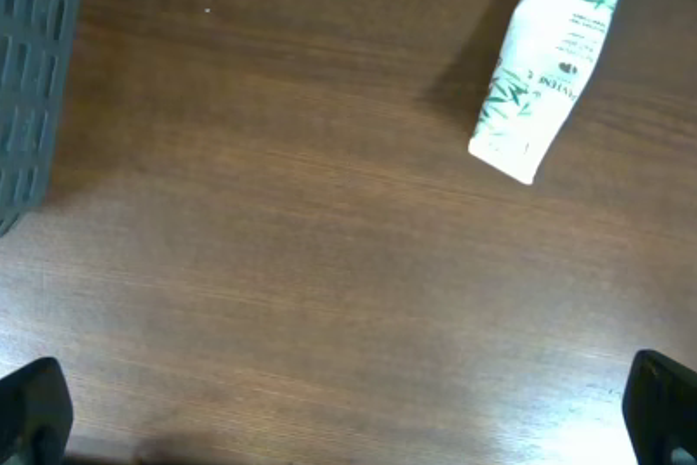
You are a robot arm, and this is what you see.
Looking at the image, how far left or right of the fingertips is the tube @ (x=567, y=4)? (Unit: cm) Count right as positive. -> +14.7
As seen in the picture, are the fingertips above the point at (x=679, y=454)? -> yes
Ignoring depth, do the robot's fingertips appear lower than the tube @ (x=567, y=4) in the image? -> yes
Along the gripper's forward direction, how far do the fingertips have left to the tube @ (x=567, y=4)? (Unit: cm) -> 33.1
